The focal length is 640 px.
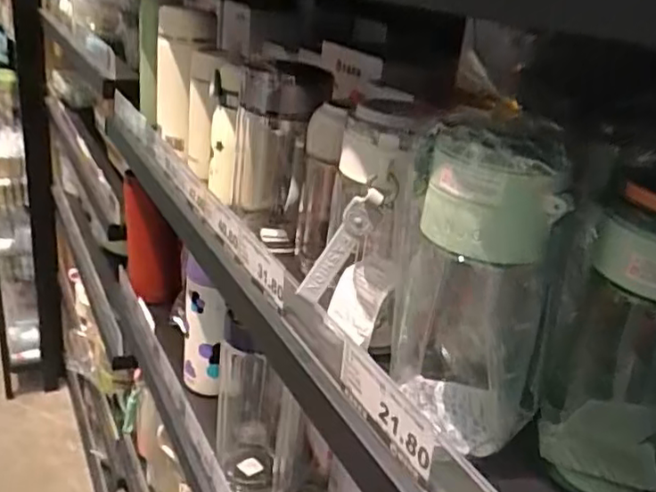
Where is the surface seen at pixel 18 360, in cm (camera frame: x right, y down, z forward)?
(-87.0, 32.2, 178.6)

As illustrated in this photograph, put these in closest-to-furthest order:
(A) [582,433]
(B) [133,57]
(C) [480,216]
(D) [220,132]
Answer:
(C) [480,216], (A) [582,433], (D) [220,132], (B) [133,57]

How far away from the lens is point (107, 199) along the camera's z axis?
978 mm

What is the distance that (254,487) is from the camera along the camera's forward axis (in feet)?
2.14

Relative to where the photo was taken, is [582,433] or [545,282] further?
[582,433]

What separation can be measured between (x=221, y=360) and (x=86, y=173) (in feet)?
1.55

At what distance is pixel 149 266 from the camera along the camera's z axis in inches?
40.58

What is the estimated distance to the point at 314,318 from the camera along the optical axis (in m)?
0.44

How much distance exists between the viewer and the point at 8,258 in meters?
1.68

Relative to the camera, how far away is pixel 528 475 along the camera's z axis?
33.5 centimetres

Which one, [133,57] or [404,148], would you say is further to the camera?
[133,57]

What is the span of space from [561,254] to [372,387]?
5.08 inches

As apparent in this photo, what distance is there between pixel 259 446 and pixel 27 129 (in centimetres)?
121.7

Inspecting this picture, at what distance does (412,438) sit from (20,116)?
5.123 ft

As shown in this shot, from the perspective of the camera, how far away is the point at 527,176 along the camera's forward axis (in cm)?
27.5

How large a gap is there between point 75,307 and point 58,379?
15.00 inches

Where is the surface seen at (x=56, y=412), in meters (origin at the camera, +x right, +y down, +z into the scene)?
(-0.754, 0.462, 1.766)

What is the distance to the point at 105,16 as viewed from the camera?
42.89 inches

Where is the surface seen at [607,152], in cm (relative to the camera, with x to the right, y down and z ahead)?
(14.6, -4.9, 33.2)

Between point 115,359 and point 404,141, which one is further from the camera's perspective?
point 115,359

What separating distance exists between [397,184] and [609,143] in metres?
0.11

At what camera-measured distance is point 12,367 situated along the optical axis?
5.864 ft

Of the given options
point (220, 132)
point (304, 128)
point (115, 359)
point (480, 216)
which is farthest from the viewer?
point (115, 359)
